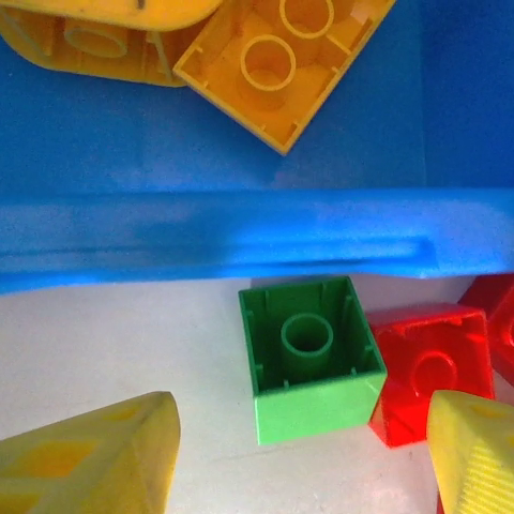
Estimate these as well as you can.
Question: Camera's view: is leftward or rightward the way to push the green brick at pixel (312, 359) so it ends up touching the red brick at pixel (429, 371)?
Answer: Rightward.

Question: Which way, right or left, should the red brick at pixel (429, 371) be pushed, as seen from the camera, to bring it to the middle of the picture?
Answer: Left.

